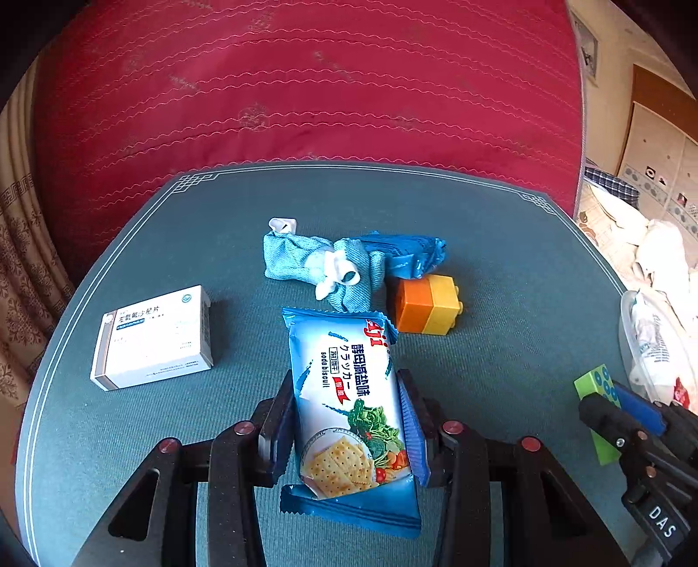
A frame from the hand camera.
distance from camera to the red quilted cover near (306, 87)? About 0.398 m.
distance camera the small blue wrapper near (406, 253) About 0.170 m.
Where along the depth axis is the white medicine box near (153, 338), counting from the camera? About 0.147 m.
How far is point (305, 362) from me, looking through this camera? About 0.109 m.
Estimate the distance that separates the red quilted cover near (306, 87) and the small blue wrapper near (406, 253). About 0.478 m.
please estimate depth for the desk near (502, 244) About 0.286 m.
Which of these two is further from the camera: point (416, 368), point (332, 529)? Point (416, 368).
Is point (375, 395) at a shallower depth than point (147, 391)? Yes.
